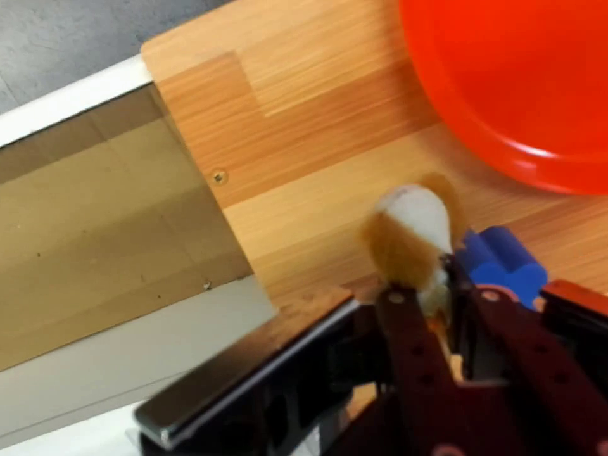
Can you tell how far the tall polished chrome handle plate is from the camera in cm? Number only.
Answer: Not found.
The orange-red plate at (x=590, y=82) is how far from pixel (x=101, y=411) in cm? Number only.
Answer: 29.2
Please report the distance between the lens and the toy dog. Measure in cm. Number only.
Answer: 15.4
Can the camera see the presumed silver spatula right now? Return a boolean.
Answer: False
